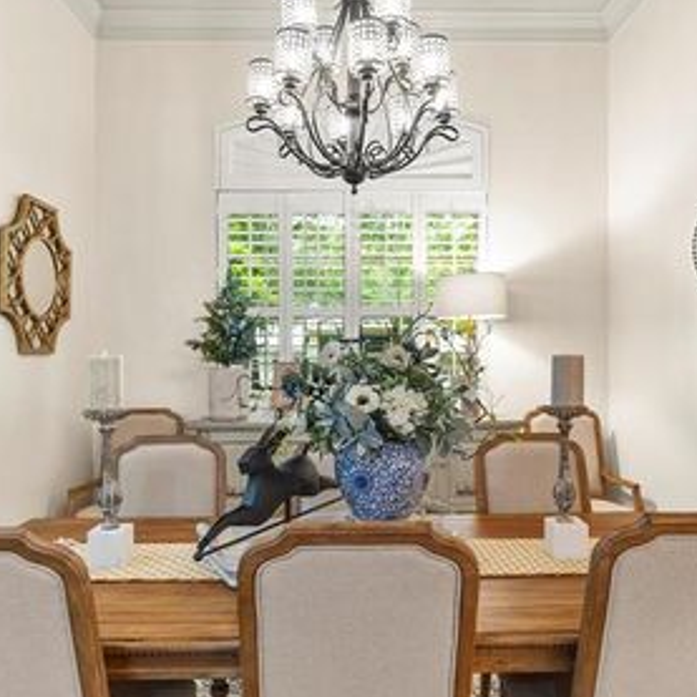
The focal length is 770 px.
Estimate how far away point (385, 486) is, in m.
1.936
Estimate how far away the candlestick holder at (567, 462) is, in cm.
201.4
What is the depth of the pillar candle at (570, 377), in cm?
199.1
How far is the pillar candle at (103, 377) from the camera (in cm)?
193.7
